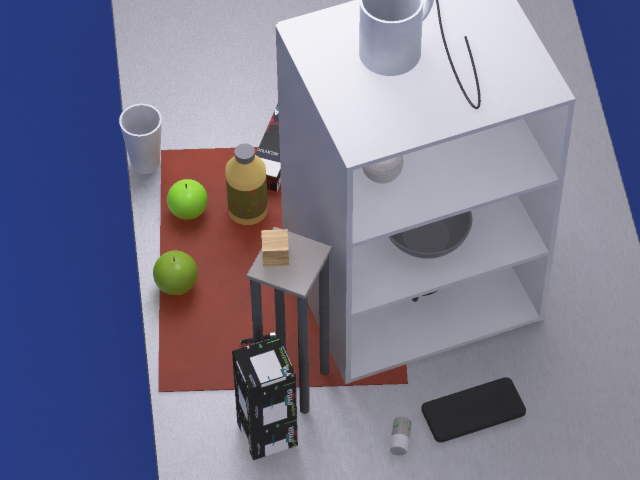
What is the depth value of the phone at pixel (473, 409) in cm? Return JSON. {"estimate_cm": 303}
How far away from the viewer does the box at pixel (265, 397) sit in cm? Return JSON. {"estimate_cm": 288}
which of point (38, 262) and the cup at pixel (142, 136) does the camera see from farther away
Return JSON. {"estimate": "point (38, 262)"}
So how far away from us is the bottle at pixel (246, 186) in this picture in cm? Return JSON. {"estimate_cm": 317}
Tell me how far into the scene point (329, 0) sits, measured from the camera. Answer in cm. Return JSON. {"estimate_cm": 353}
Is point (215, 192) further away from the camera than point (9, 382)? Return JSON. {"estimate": false}
